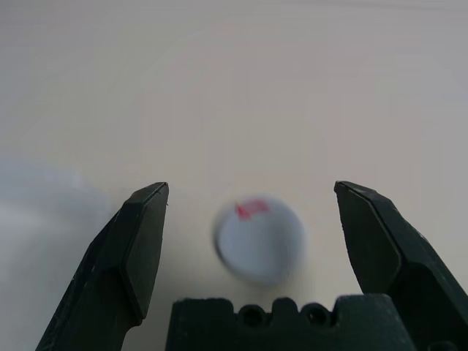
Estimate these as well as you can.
1. Quick one: is the grey round cap near 260,237 under 100 millimeters wide?
Yes
2. What depth would a depth sensor at the camera report for the grey round cap near 260,237 (millimetres)?
166 millimeters
